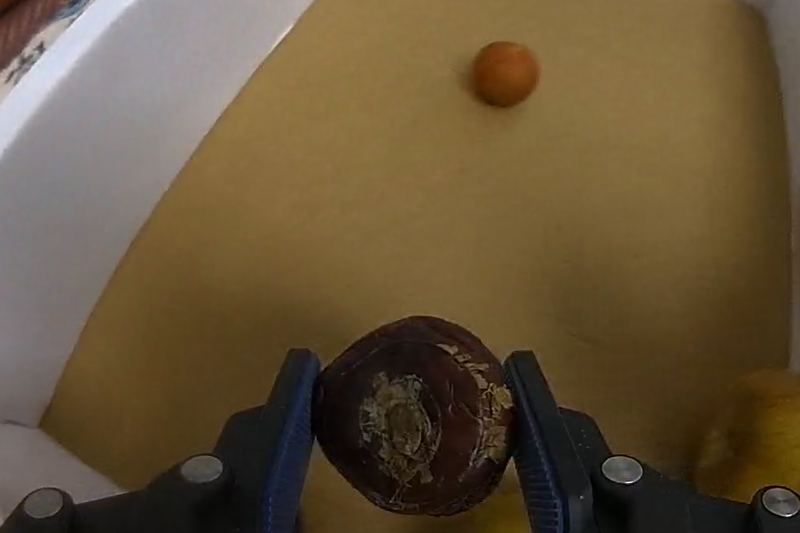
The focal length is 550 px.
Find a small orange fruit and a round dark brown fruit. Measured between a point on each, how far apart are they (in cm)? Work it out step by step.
Small orange fruit: pixel (504, 72), depth ≈ 24.5 cm
Round dark brown fruit: pixel (415, 424), depth ≈ 9.7 cm
Gap across the image ≈ 11.6 cm
Depth gap = 24.5 - 9.7 = 14.8 cm
Distance = sqrt(gap across the image^2 + depth gap^2) = sqrt(11.6^2 + 14.8^2) = 18.8 cm
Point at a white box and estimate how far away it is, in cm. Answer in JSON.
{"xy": [129, 62], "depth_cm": 16.2}
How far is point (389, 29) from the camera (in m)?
0.282
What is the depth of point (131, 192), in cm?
19.6
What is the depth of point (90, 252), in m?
0.180
